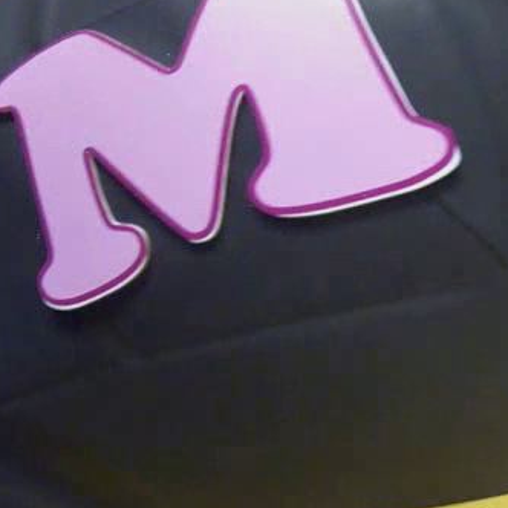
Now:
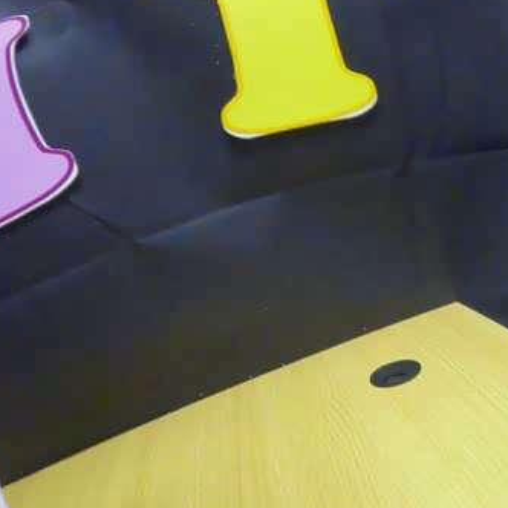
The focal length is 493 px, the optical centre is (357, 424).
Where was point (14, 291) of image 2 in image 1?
[330, 307]
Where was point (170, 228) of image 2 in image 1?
out of view
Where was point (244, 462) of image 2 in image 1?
out of view
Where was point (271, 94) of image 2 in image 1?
out of view
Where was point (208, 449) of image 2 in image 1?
out of view
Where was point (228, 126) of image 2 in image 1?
out of view
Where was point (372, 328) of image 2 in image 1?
out of view
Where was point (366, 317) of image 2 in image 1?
out of view
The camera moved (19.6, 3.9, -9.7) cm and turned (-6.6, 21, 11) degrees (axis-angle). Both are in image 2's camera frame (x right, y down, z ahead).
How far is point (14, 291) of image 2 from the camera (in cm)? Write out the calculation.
Same point in image 1: (330, 307)
Lens distortion: too large to triangulate
Estimated depth ≈ 41.2 cm
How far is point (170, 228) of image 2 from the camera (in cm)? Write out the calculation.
Same point in image 1: out of view, so can't triangulate
Estimated depth ≈ 44.1 cm
